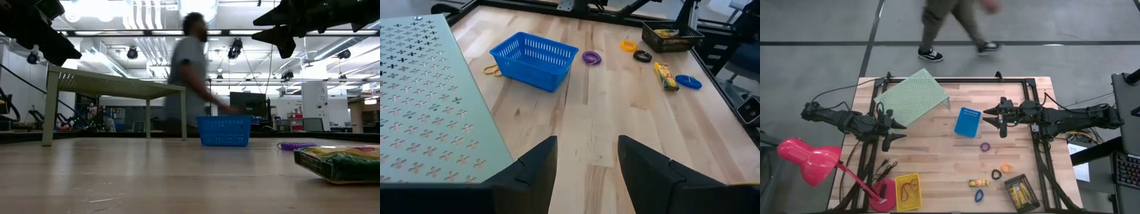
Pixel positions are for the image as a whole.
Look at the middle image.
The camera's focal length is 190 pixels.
Is the gripper to the left of the perforated riser at 428,101 in the image? Return a boolean. -> false
Teleop check: in the wrist view, should I jog up or down to line up with the perforated riser at 428,101, and how far? -> up 1.1 cm
